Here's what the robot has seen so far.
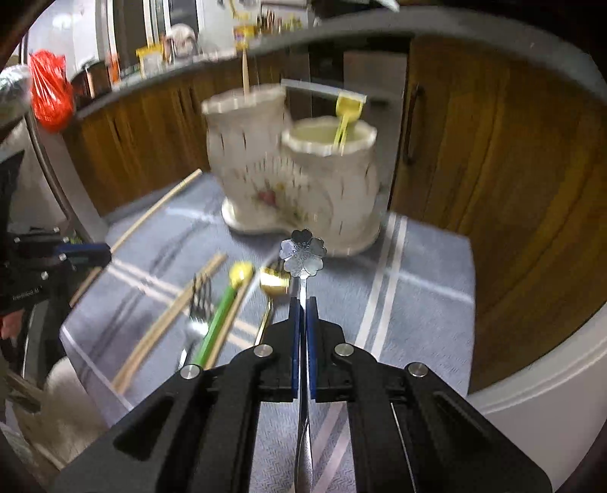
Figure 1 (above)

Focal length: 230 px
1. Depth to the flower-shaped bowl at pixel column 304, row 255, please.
Approx. 0.146 meters.
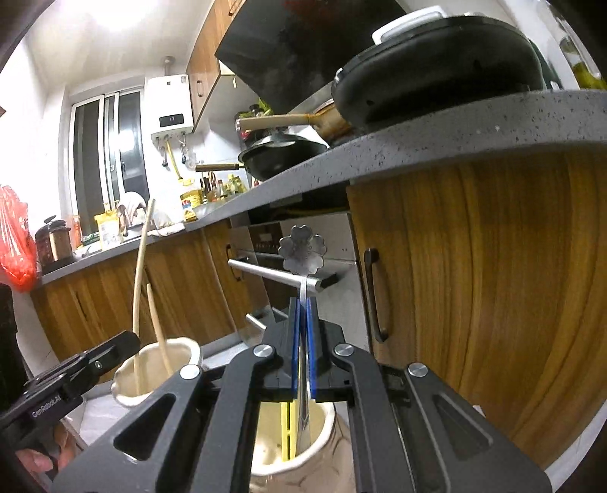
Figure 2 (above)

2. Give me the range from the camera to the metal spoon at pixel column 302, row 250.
Approx. 0.146 meters.
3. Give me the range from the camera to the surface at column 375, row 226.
Approx. 0.296 meters.
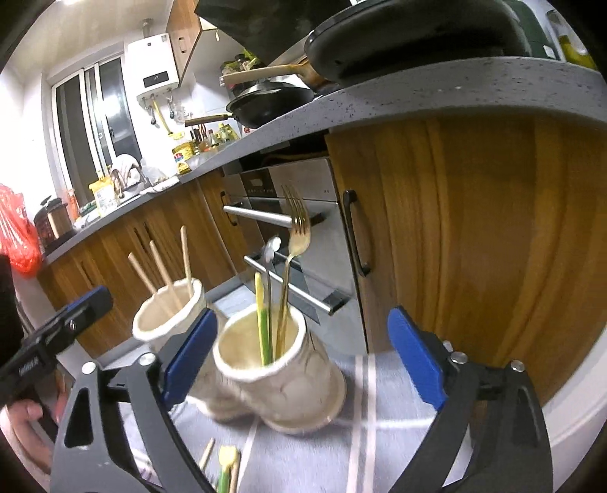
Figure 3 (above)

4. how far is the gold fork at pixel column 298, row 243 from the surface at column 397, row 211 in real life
Approx. 0.168 meters.
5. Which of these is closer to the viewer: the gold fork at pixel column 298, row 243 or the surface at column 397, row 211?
The gold fork at pixel column 298, row 243.
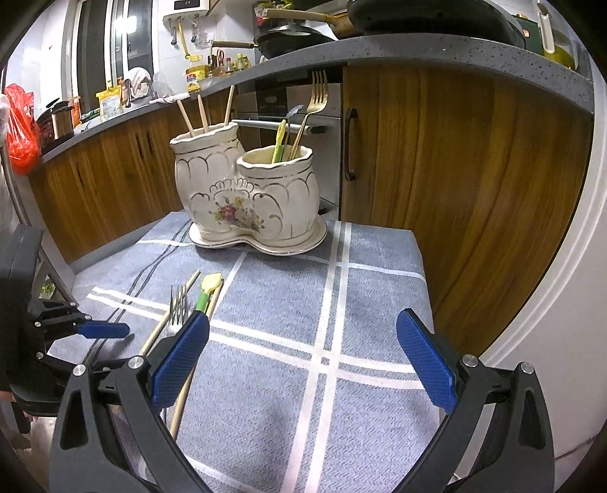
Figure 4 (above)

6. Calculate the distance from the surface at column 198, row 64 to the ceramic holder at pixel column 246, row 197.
Approx. 1.722 meters.
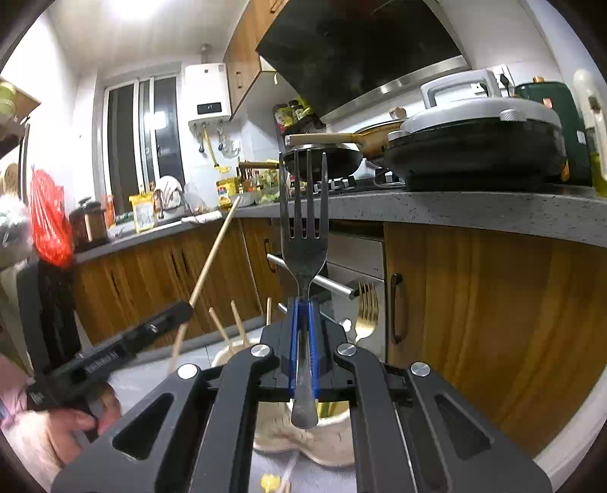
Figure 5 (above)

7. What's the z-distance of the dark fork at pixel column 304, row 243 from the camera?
Approx. 0.138 meters.
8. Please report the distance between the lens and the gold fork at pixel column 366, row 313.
Approx. 0.243 meters.
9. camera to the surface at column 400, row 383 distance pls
Approx. 0.066 meters.
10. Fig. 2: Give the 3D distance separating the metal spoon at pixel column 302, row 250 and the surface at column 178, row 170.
Approx. 1.803 meters.
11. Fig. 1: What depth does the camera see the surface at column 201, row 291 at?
Approx. 0.217 meters.
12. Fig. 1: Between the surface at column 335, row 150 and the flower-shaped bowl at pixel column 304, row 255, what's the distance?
Approx. 0.080 meters.
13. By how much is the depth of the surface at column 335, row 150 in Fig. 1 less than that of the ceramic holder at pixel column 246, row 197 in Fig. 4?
0.070 meters.
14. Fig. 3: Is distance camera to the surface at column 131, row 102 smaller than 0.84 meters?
No.
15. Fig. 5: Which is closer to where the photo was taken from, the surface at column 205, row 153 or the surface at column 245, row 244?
The surface at column 245, row 244.
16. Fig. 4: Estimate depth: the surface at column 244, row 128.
Approx. 0.800 meters.
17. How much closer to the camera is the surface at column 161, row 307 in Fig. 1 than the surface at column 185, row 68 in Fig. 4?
0.957 meters.
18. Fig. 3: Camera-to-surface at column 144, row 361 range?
Approx. 0.066 meters.
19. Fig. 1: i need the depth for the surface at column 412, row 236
Approx. 0.250 meters.
